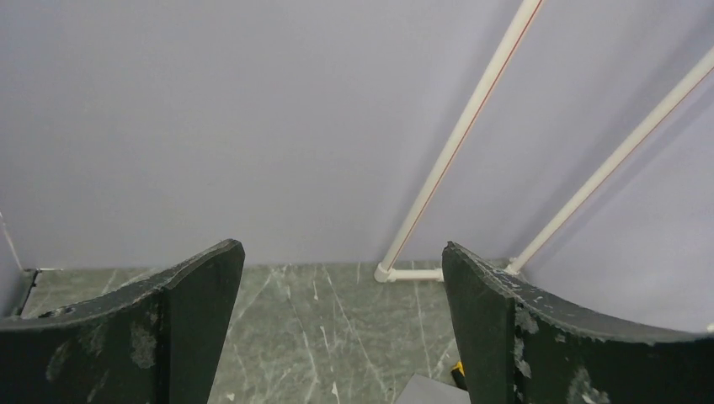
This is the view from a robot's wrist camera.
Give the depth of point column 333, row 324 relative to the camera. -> Roughly 0.751 m
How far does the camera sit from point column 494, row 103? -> Roughly 0.677 m
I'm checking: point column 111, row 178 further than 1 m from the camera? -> No
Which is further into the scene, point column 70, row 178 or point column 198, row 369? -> Point column 70, row 178
